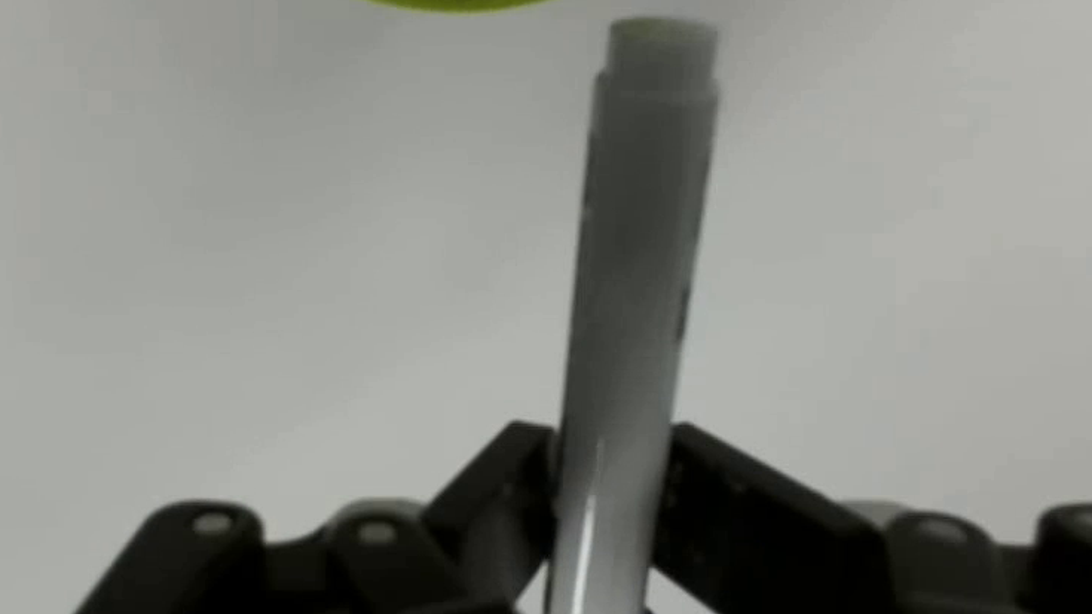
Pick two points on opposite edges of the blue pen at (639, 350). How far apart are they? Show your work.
Actual size ~ 1.5 cm
Opposite edges: (567, 342), (681, 355)
Size in pixels = sqrt((681 - 567)**2 + (355 - 342)**2) = 115 px
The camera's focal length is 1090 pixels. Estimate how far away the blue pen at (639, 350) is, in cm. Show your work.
Distance = focal length * actual size / size in pixels = 1090 * 1.5 / 115 = 14.2 cm
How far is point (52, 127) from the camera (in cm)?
32.2
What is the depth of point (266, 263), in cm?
36.2
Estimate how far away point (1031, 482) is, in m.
0.46
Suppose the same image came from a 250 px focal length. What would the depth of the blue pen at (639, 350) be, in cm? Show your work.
Distance = focal length * actual size / size in pixels = 250 * 1.5 / 115 = 3.3 cm
